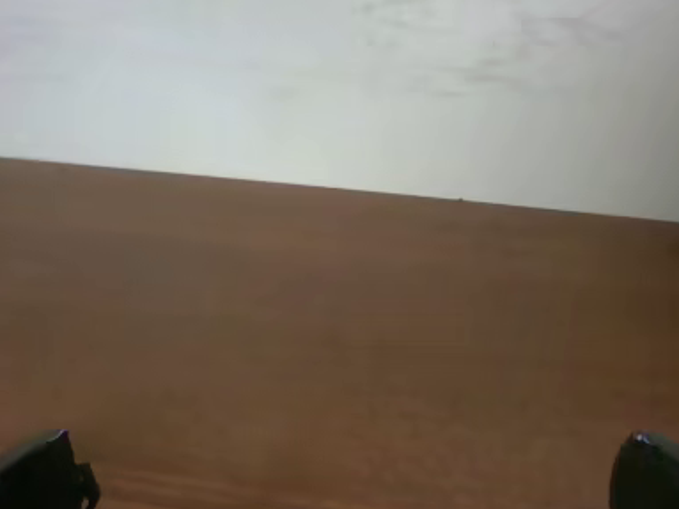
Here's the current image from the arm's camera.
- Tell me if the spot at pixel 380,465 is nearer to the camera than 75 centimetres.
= Yes
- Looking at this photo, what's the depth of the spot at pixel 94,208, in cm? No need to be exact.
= 55
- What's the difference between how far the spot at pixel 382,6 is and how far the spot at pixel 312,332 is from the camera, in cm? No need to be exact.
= 13
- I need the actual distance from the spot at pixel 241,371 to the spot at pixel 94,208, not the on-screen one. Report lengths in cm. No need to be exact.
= 28
